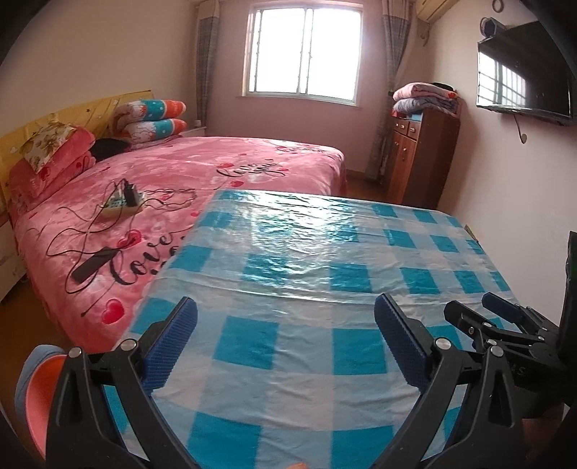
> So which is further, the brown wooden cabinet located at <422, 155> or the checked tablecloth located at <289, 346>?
the brown wooden cabinet
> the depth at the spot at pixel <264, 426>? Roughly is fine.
0.13 m
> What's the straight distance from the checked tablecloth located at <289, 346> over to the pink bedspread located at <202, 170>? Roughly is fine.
0.88 m
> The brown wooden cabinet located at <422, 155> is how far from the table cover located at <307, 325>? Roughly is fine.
1.51 m
